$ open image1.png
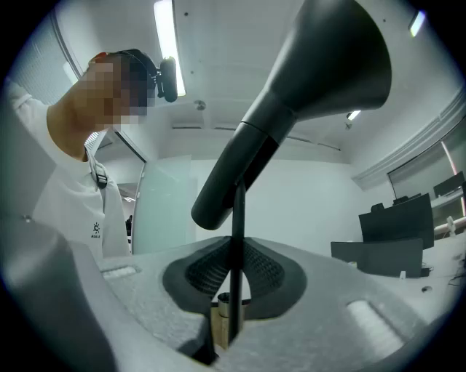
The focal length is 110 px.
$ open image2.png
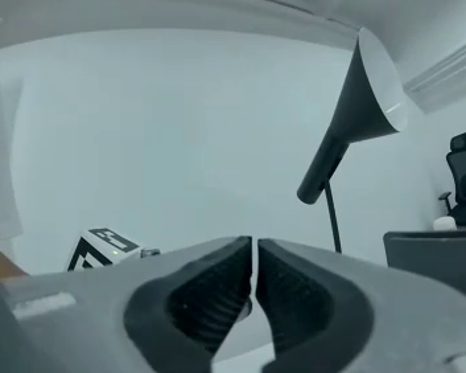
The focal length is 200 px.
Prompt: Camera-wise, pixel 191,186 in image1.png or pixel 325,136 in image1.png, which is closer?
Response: pixel 191,186 in image1.png

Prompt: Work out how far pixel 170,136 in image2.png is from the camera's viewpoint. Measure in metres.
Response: approx. 1.12 m

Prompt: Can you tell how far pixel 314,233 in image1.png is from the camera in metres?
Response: approx. 1.63 m

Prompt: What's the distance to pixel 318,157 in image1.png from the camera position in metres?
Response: approx. 2.51 m

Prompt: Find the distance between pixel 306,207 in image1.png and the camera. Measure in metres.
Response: approx. 1.80 m

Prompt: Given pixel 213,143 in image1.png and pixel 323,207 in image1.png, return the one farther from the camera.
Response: pixel 213,143 in image1.png

